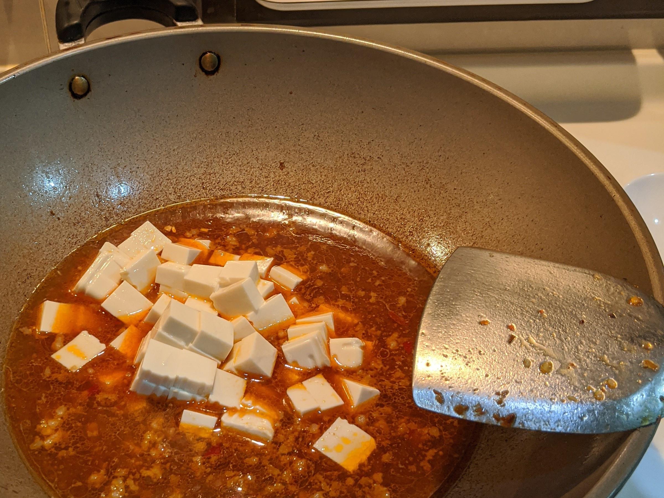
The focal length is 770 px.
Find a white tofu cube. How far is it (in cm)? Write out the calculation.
Pixel: (345, 444)
Endpoints: (319, 438), (370, 453)
Apparent size = √((370 - 319)² + (453 - 438)²) = 53 px
Actual size ≈ 2.5 cm
Distance from the camera = focal length · actual size / apparent size = 770 · 2.5 / 53 = 36.3 cm
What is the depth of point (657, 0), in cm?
46.4
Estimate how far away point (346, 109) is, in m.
0.44
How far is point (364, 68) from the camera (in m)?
0.42
